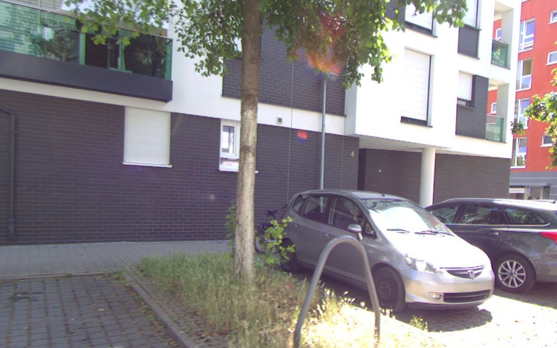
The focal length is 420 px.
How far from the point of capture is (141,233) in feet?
32.7

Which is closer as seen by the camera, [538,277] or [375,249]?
[375,249]

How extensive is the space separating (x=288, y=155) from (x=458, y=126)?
7.61 m

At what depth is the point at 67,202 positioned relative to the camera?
9.16 m

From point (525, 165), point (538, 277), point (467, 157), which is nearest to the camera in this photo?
point (538, 277)

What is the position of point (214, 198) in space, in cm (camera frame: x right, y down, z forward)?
(-164, 62, 1090)

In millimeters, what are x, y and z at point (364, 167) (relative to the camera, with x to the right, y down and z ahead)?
(3296, -236, 16151)

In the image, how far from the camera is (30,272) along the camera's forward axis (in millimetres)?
6143

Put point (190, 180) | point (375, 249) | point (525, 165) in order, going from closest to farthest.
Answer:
point (375, 249), point (190, 180), point (525, 165)

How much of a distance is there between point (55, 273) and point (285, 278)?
3431 millimetres

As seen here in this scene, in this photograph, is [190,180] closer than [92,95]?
No

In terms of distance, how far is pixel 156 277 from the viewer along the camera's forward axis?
6163mm

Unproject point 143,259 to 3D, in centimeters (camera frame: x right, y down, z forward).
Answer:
(-224, 136, 695)

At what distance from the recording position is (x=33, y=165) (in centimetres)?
882

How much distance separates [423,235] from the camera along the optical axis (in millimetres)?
5697

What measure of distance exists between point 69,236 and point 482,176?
15218mm

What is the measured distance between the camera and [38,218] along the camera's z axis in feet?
29.0

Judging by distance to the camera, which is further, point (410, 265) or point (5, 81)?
point (5, 81)

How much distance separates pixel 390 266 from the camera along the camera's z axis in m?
5.33

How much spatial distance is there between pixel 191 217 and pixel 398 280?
21.5ft

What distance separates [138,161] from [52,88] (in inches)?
87.4

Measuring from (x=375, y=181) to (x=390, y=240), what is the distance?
36.2 ft

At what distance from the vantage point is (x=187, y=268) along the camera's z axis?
19.7 feet
